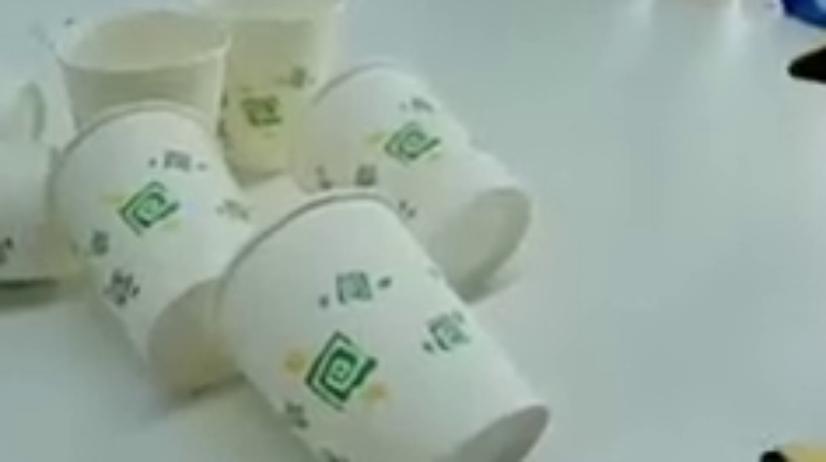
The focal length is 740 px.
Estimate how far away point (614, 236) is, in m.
0.33
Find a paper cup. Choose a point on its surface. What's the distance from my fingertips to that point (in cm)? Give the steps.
Where the fingertips would meet: at (346, 408), depth ≈ 12.4 cm
Paper cup: at (348, 327), depth ≈ 18.6 cm
Forward = object depth − fingertip depth = 18.6 − 12.4 = 6.2 cm
Right of the fingertips ≈ -0.1 cm
Down from the fingertips ≈ 0.2 cm
Total distance = √(forward² + right² + down²) = √(6.2² + (-0.1)² + 0.2²) = 6.2 cm
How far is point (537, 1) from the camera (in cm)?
66.4
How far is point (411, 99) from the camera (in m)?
0.29
